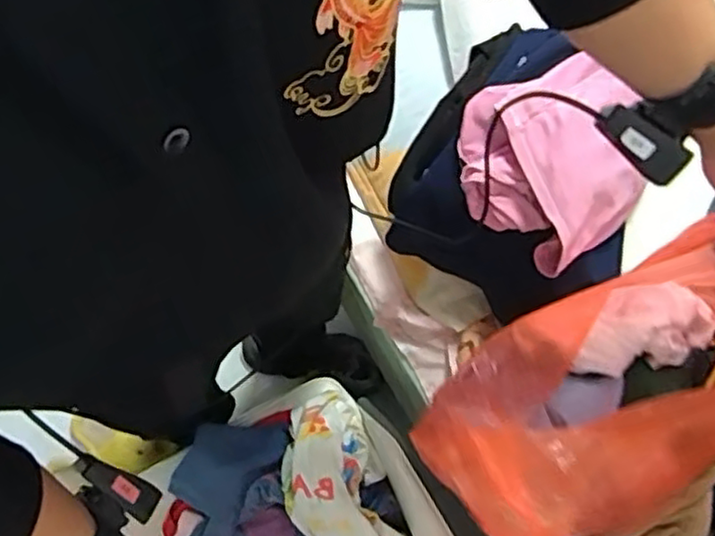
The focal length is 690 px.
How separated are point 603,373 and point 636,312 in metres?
0.073

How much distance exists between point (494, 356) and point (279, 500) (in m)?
0.322

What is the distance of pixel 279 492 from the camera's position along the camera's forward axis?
840 mm

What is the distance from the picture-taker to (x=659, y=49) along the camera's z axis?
18.36 inches

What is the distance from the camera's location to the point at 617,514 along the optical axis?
2.402ft

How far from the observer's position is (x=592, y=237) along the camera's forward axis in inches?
30.60

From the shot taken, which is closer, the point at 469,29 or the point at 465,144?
the point at 465,144

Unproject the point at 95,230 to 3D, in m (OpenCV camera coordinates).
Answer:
(-0.102, -0.014, 0.271)

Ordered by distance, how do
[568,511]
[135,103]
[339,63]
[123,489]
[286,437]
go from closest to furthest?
[135,103] < [339,63] < [123,489] < [568,511] < [286,437]

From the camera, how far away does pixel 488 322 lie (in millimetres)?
898

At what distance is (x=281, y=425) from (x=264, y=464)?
0.059 m

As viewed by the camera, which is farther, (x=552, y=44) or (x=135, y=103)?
(x=552, y=44)

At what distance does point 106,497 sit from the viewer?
0.524 metres

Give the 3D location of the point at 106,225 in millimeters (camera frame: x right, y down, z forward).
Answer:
(-99, -16, 273)

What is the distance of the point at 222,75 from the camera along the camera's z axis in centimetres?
24.6

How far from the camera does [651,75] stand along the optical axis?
0.481 metres

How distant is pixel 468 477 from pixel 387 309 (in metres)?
0.346

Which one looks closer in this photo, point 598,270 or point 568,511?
point 568,511

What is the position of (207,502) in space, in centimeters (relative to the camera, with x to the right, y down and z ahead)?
(-18.8, 29.4, 85.3)

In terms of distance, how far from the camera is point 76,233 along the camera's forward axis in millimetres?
265

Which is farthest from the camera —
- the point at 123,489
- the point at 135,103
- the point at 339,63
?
the point at 123,489

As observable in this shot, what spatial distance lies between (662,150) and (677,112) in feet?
0.090

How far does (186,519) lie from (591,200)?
621 millimetres
